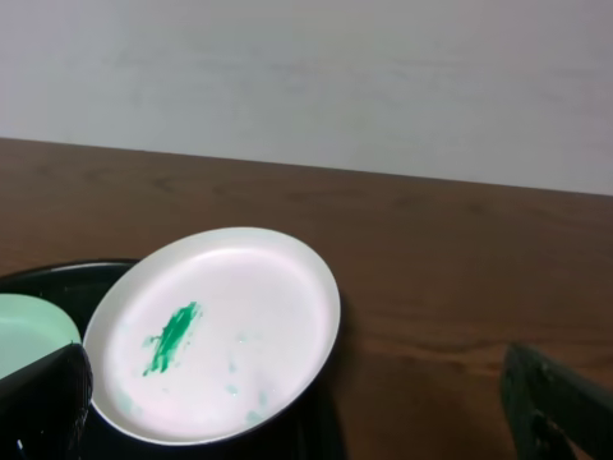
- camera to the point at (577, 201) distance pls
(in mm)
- Roughly 535 millimetres.
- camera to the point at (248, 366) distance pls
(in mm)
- Roughly 275 millimetres.
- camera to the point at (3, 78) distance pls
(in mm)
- Roughly 655 millimetres.
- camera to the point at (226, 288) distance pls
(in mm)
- Roughly 328 millimetres.
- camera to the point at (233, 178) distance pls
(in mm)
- Roughly 575 millimetres.
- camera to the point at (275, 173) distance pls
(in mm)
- Roughly 594 millimetres.
